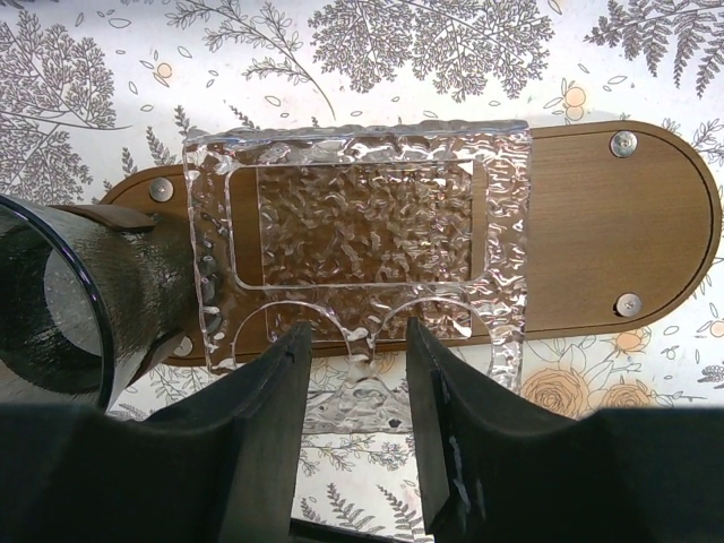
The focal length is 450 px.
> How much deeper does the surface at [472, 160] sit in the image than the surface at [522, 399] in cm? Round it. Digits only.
4
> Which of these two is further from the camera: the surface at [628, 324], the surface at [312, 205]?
surface at [628, 324]
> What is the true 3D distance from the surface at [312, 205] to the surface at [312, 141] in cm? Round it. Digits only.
2
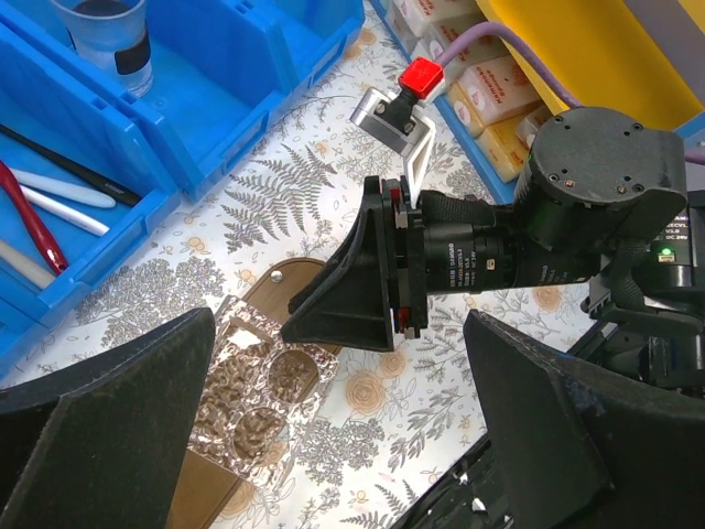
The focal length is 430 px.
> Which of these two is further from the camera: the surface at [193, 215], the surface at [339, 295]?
surface at [193, 215]
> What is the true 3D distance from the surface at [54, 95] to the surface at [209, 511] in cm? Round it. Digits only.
36
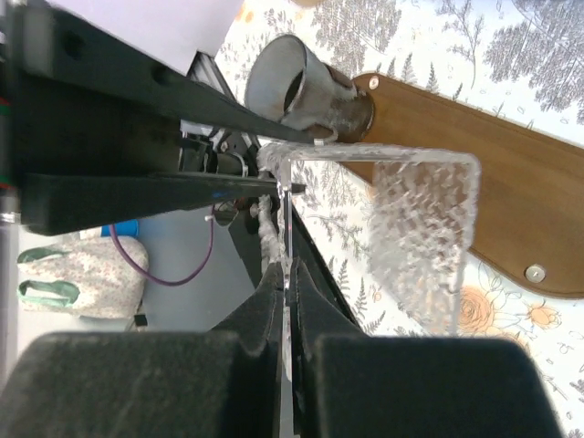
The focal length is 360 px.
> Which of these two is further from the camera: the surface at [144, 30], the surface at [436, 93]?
surface at [144, 30]
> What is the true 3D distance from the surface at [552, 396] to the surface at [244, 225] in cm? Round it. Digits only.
42
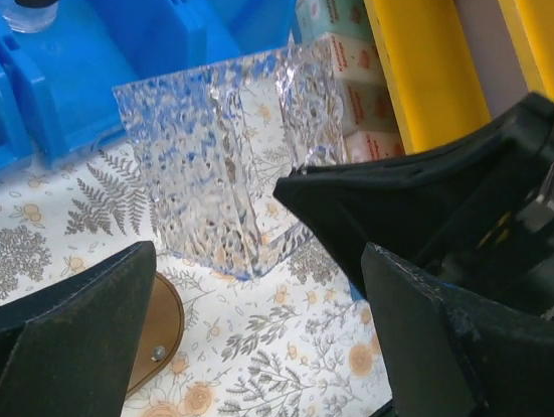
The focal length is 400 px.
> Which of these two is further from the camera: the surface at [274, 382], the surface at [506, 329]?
surface at [274, 382]
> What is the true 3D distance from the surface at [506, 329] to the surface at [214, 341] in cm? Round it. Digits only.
36
